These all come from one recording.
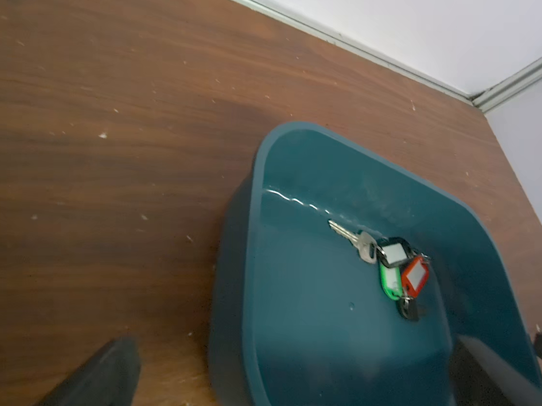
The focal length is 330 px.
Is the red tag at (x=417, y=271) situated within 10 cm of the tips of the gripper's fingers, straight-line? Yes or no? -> No.
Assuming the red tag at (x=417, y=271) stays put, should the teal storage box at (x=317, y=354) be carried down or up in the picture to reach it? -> Up.
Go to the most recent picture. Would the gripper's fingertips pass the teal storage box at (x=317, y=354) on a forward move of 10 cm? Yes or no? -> Yes.
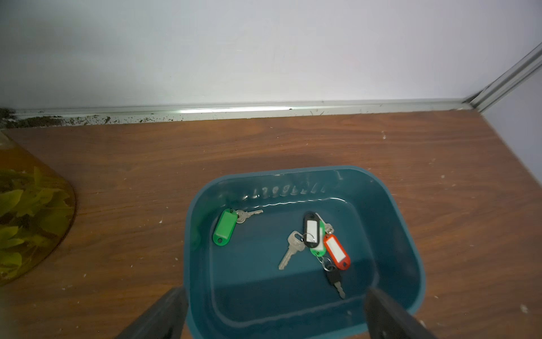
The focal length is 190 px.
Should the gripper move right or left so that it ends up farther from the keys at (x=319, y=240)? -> Left.
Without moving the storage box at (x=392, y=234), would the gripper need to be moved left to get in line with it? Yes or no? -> No.
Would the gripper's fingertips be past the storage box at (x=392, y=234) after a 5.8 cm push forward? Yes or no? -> No.
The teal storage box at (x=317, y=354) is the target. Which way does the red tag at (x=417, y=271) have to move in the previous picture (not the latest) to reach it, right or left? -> Left.
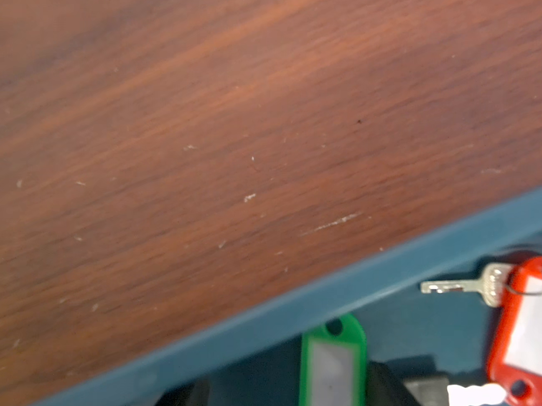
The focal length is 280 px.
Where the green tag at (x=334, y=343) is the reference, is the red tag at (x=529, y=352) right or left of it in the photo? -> Right.
